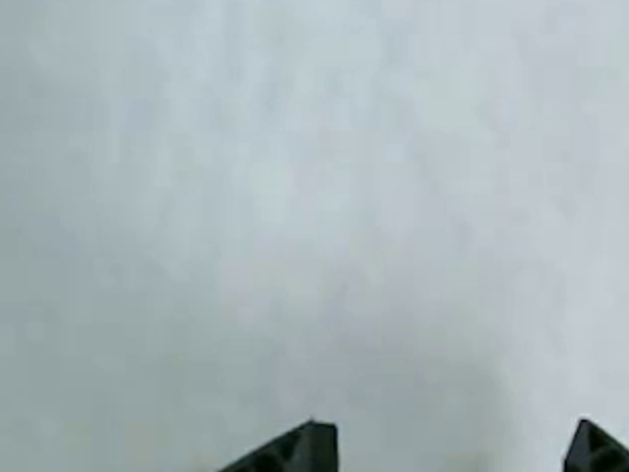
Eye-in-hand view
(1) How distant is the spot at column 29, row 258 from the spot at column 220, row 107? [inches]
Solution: 1.7 inches
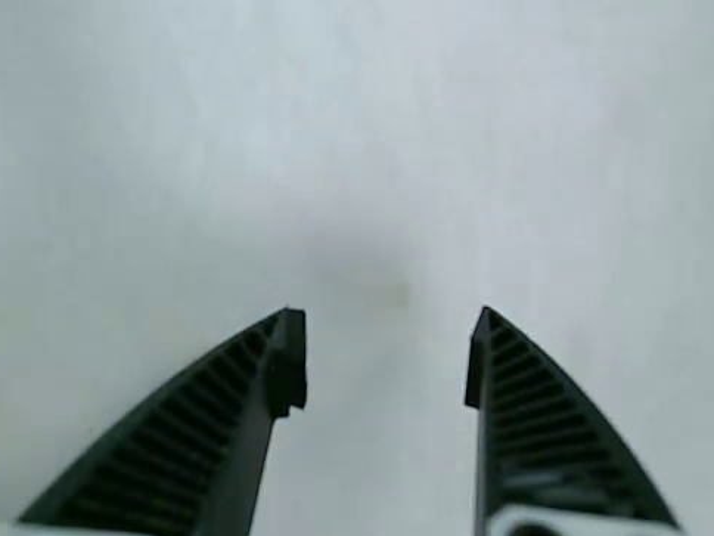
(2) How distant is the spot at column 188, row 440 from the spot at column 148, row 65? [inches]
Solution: 4.0 inches
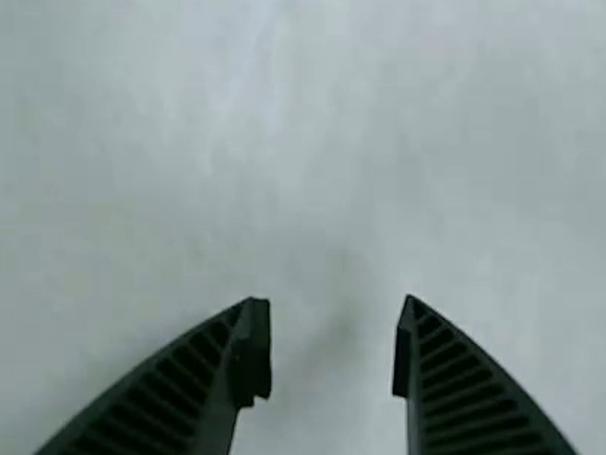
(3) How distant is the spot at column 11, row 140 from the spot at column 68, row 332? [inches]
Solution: 1.8 inches
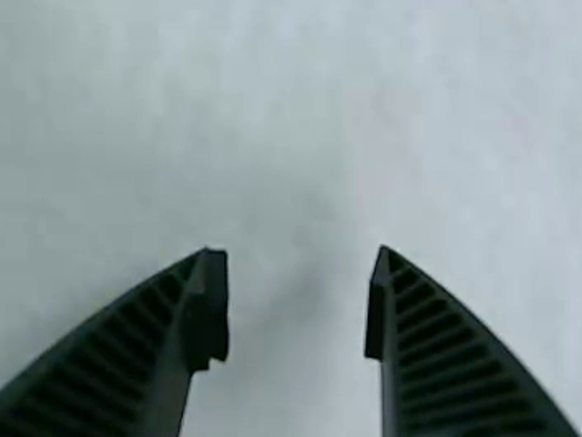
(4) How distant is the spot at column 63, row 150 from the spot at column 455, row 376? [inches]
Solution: 3.6 inches
